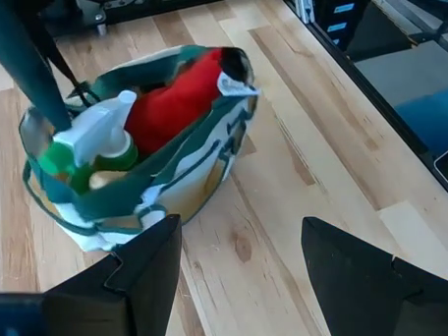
Operator: Give the horizontal offset in the image from the fingertips to the green spray bottle at pixel (100, 138). Use cm.
Robot: 8.3 centimetres to the left.
Operator: Depth estimate for the green spray bottle at pixel (100, 138), please. Use cm.
Robot: 20.2 centimetres.
Operator: In the eye-in-hand camera, how far vertically is the green spray bottle at pixel (100, 138) from the gripper's approach line? Use cm.
Robot: 1.1 centimetres up.
